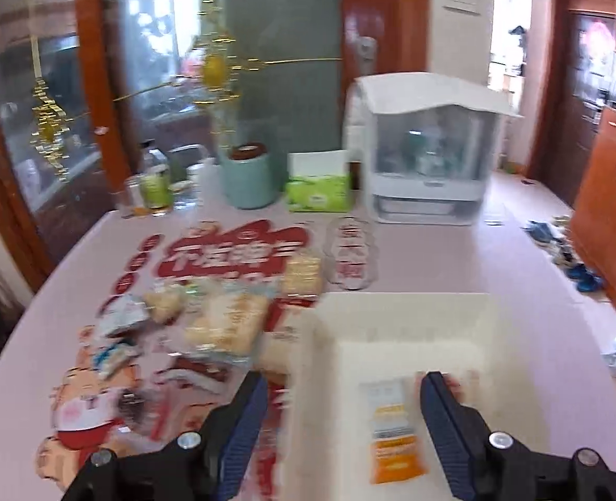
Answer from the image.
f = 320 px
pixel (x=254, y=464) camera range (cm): 28.5
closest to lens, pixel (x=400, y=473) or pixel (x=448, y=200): pixel (x=400, y=473)
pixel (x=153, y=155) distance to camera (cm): 70.9
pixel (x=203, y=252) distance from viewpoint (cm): 61.6
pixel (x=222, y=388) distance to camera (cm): 36.8
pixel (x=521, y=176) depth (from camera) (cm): 266.3
